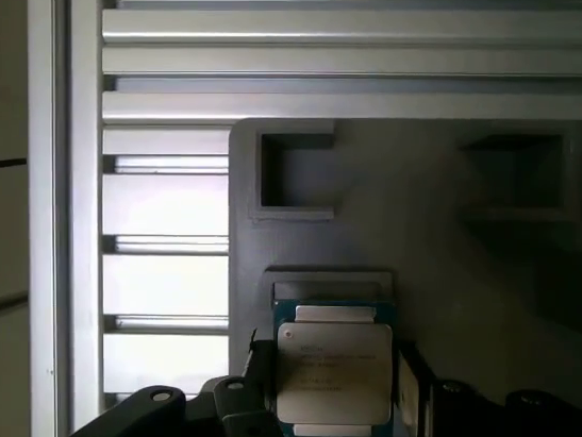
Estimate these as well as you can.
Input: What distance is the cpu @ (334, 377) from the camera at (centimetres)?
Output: I'd say 15.2 centimetres.
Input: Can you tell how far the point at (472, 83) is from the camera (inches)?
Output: Maybe 8.0 inches.
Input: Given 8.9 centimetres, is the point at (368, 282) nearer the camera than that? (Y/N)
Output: N
